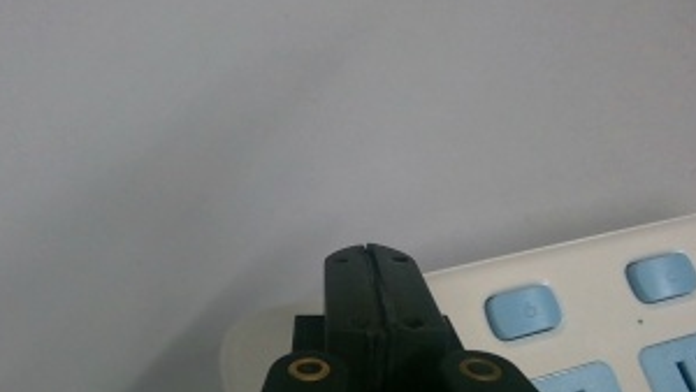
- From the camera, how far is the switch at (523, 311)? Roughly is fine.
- 127mm
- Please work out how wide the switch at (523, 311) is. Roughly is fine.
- 12mm
